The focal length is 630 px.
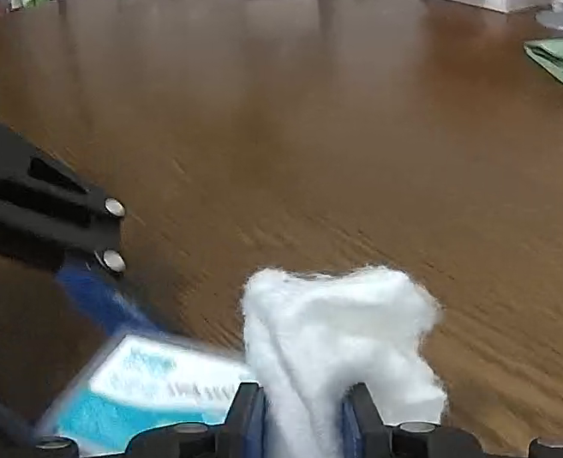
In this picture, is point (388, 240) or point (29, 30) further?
point (29, 30)

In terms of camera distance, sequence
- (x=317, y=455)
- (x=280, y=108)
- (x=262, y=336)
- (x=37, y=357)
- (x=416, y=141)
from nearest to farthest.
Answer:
(x=317, y=455), (x=262, y=336), (x=37, y=357), (x=416, y=141), (x=280, y=108)

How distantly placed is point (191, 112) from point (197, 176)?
101mm

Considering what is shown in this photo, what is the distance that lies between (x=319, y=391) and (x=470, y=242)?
16.4cm

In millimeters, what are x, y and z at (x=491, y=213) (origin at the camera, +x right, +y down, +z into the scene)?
(102, -8, 300)

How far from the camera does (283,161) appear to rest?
1.198 ft

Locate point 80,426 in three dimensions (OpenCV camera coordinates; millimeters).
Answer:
(-59, 57, 174)

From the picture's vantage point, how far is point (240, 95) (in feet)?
1.52

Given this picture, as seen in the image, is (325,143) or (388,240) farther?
(325,143)

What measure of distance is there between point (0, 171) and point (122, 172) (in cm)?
15.4

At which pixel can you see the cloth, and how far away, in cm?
(337,340), 15.0 cm

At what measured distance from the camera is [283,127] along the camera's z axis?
408 millimetres

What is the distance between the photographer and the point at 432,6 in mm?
682

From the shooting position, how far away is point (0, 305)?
0.27m

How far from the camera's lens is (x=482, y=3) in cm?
66.2

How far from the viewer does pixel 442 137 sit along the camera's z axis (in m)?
0.38

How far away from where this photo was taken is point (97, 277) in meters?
0.21

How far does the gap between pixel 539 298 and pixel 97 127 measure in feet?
1.07
